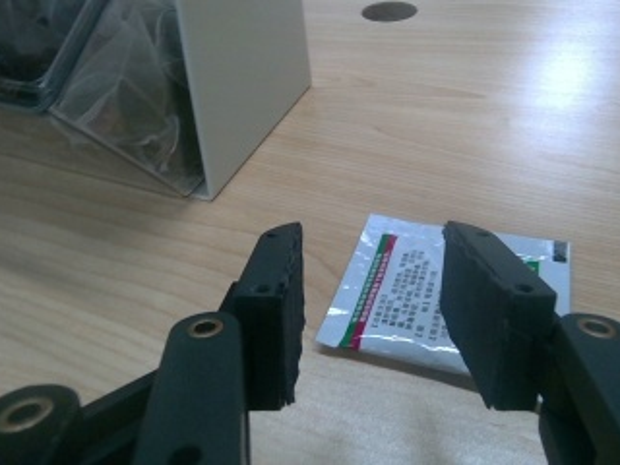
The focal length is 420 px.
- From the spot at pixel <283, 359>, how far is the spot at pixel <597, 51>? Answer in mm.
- I get 327mm.
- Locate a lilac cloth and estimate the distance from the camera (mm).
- I don't see a lilac cloth.
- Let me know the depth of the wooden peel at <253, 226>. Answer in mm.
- I don't see any wooden peel in this image.
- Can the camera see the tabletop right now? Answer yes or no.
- yes
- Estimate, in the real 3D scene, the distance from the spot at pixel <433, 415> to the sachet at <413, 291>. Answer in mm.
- I'd say 44mm.
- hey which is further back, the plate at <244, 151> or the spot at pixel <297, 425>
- I don't see any plate in this image.
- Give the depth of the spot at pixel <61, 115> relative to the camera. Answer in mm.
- It's 148mm away.
